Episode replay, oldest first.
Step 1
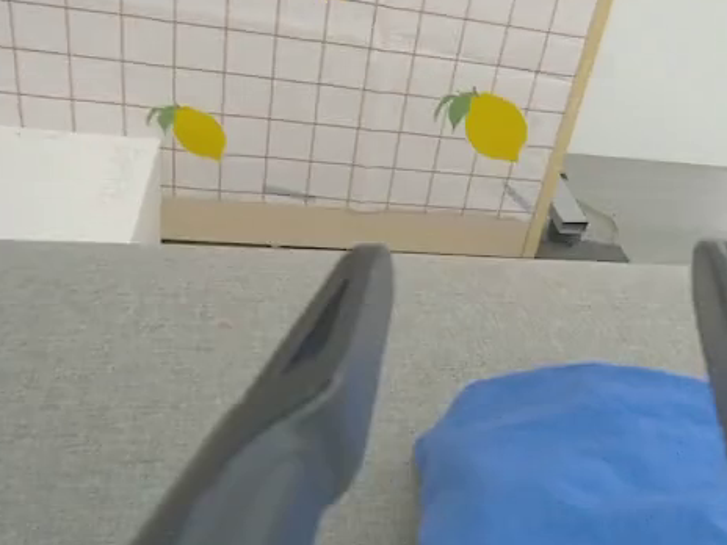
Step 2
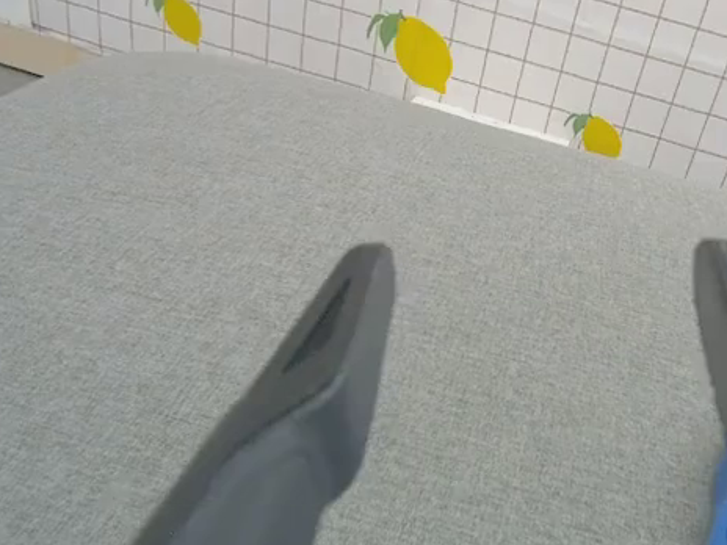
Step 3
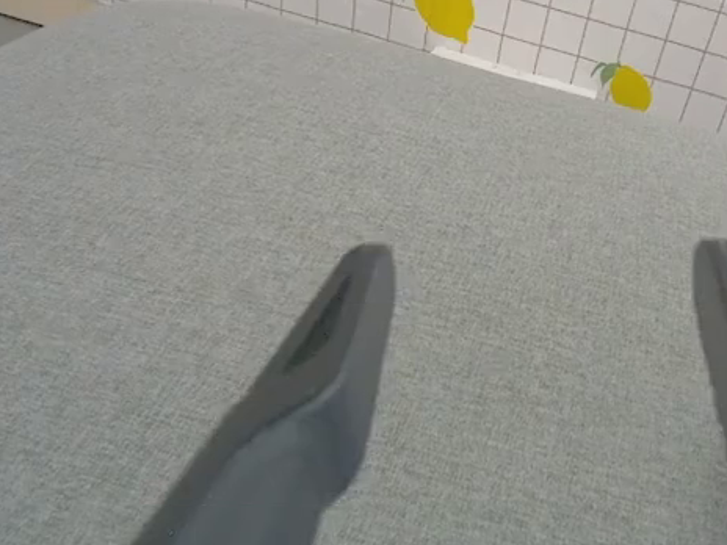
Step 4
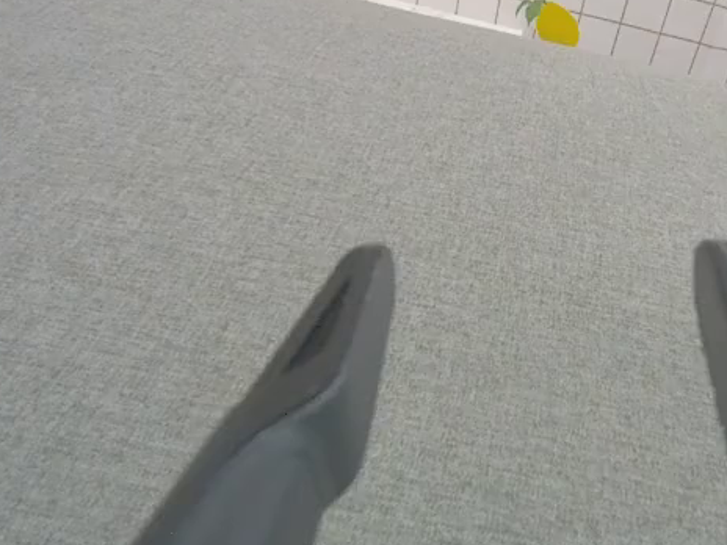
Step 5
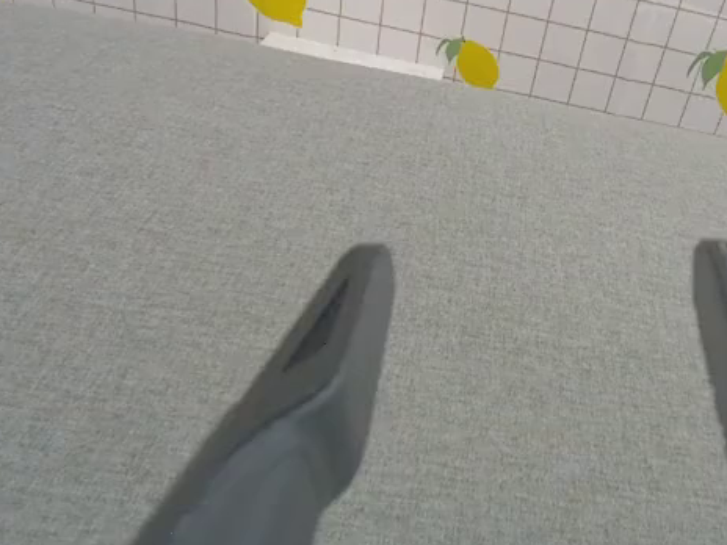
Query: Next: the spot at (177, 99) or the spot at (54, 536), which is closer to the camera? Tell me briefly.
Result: The spot at (54, 536) is nearer.
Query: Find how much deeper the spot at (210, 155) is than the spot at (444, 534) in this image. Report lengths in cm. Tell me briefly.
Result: The spot at (210, 155) is farther by 12.6 cm.
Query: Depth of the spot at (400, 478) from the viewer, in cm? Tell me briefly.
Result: It's roughly 21.5 cm from the lens.
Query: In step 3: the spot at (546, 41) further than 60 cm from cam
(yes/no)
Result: yes
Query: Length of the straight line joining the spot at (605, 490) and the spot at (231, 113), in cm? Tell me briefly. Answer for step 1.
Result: Just about 72.5 cm.
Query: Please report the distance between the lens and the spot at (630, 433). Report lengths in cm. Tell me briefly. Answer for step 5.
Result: It's roughly 22.8 cm from the lens.
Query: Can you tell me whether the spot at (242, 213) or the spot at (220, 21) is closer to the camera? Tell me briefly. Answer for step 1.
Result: Pretty sure it's the spot at (220, 21).
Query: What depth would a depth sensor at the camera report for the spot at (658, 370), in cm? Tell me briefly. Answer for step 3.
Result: About 25.0 cm.
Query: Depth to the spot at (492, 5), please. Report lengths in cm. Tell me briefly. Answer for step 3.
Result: Its depth is about 89.8 cm.
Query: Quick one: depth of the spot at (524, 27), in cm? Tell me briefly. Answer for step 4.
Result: It's roughly 88.1 cm from the lens.
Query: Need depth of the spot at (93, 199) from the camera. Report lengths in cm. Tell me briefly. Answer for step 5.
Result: Close to 30.0 cm.
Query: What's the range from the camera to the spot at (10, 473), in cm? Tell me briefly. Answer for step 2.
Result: The camera is 24.9 cm from the spot at (10, 473).
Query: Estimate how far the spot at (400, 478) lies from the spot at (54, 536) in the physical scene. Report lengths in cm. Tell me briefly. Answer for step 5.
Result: That's roughly 8.4 cm.
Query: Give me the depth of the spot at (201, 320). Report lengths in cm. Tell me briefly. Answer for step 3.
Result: 26.5 cm or so.
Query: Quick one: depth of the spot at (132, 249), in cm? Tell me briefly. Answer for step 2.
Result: About 33.2 cm from the camera.
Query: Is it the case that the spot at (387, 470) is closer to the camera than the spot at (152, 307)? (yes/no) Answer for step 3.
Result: yes
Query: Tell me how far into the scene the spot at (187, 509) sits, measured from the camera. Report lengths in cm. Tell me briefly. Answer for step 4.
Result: 7.4 cm.
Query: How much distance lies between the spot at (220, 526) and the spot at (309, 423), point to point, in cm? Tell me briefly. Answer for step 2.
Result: Approximately 1.5 cm.
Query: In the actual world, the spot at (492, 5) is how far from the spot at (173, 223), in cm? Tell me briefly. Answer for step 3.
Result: Close to 70.6 cm.
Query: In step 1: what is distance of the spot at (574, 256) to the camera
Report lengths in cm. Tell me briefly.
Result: Roughly 103.6 cm.
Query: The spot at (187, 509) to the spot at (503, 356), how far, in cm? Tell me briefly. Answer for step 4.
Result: Looks like 15.6 cm.
